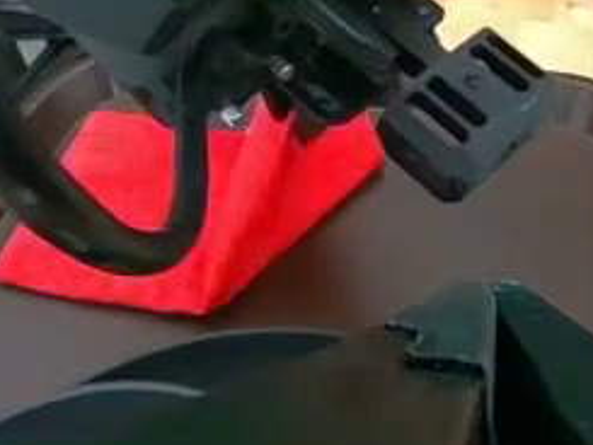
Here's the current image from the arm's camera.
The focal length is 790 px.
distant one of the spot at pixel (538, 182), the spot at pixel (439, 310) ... spot at pixel (538, 182)
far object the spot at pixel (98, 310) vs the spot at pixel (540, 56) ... spot at pixel (540, 56)
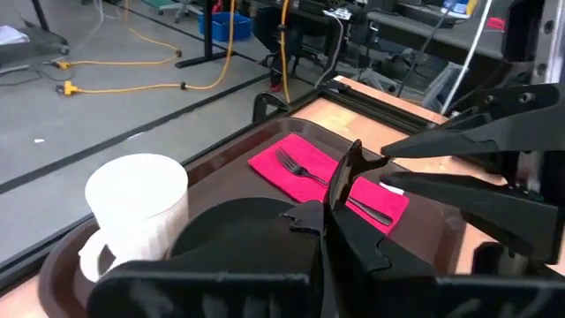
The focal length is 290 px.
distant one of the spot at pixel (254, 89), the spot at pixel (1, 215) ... spot at pixel (254, 89)
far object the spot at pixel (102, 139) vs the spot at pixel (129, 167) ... spot at pixel (102, 139)
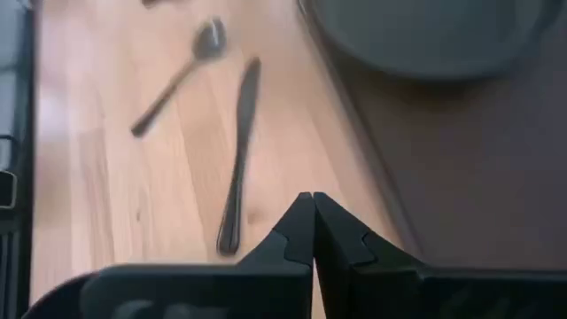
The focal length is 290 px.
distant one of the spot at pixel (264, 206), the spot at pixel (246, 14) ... spot at pixel (246, 14)
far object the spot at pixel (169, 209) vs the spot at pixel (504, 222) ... spot at pixel (169, 209)
